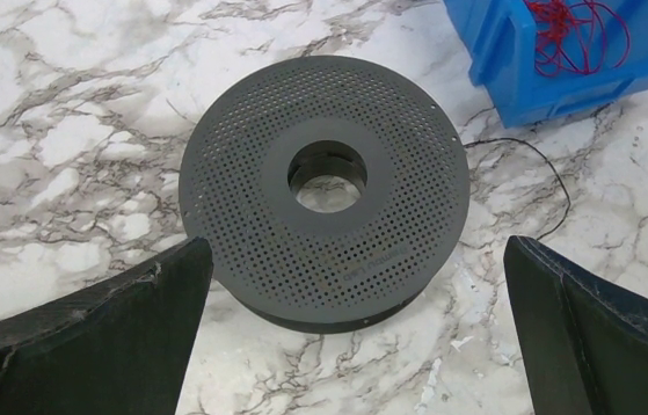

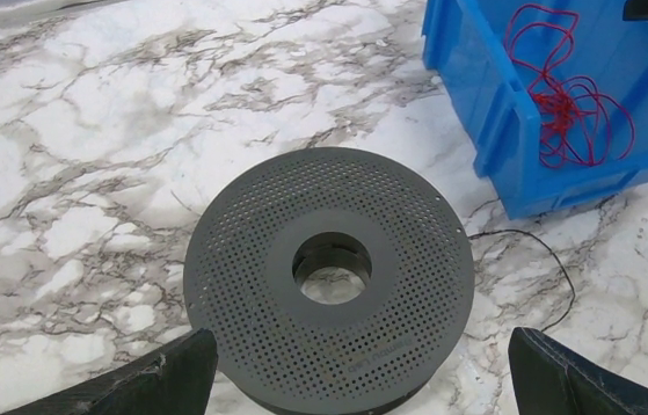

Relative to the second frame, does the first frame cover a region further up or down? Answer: Down
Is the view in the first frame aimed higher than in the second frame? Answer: No
